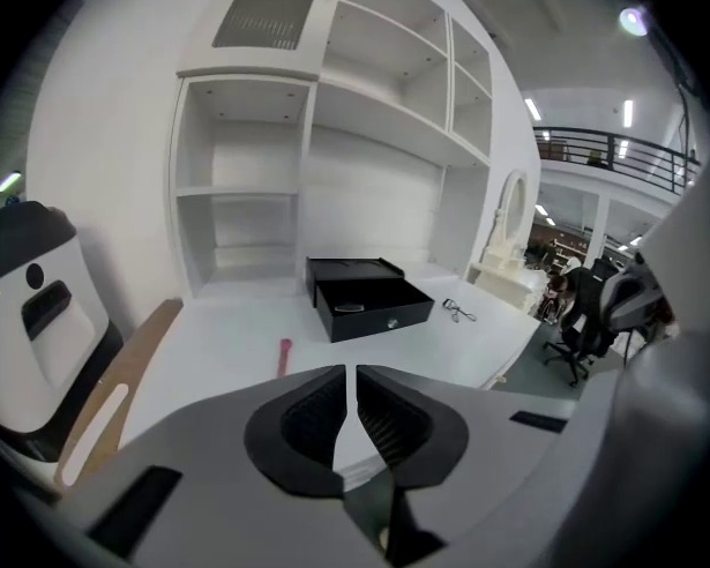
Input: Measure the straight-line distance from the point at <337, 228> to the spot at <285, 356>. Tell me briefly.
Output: My estimate is 50.6 cm.
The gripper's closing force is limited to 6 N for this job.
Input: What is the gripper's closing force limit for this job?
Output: The closing force limit is 6 N.
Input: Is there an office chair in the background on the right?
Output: Yes, a black office chair stands in the background on the right.
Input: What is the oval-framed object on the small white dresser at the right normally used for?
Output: Looking at your reflection
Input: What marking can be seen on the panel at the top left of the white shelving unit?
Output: It has a grey rectangular area with a row of short slits along its lower edge.
